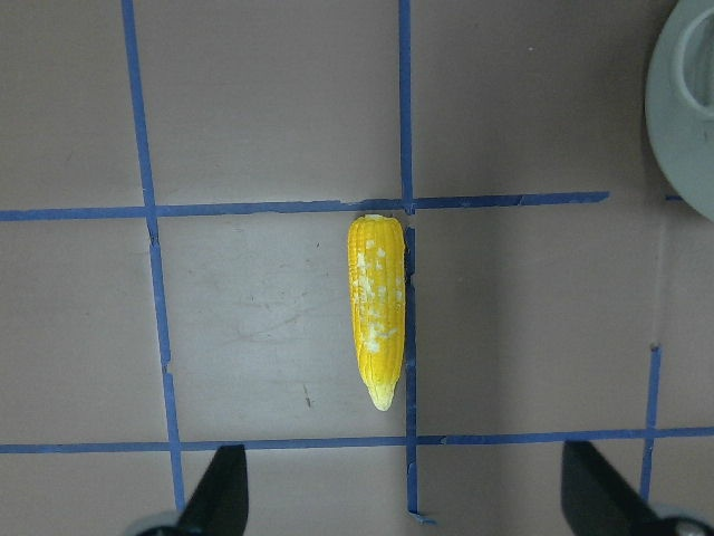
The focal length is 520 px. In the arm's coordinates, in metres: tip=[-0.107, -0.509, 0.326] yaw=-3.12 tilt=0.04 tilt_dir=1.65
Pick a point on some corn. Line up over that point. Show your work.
Corn: at (375, 237)
Going straight down, the gripper lands at: (376, 288)
Offset right in the picture ≈ 0.000 m
Offset up in the picture ≈ 0.044 m
Picture right, in the arm's axes = (cos(yaw), sin(yaw)) = (cos(-3.12), sin(-3.12)) = (-1.000, -0.022)
Picture up, in the arm's axes = (-sin(yaw), cos(yaw)) = (0.022, -1.000)
Move = offset right × picture right + offset up × picture up = 0.000 × (-1.000, -0.022) + 0.044 × (0.022, -1.000) = (0.001, -0.044) m
New position = tip + move = (-0.107, -0.509) + (0.001, -0.044) = (-0.106, -0.553) m
Length of the move = √(0.001² + (-0.044)²) = 0.044 m
Already lined up (within 0.02 m)? 0.044 ≥ 0.02, so no
